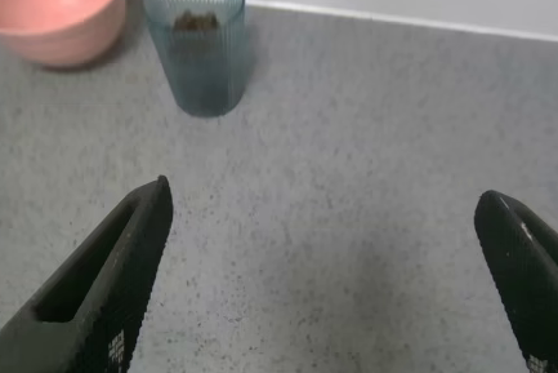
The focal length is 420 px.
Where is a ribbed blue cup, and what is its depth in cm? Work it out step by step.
Position in the image: (202, 56)
Opposite edges: (158, 50), (247, 45)
Apparent size = √((247 - 158)² + (50 - 45)²) = 89 px
Real size ≈ 7.8 cm
Depth = focal length · real size / apparent size = 420 · 7.8 / 89 = 36.8 cm
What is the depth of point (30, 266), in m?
0.335
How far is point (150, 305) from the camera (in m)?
0.325
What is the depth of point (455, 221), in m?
0.373
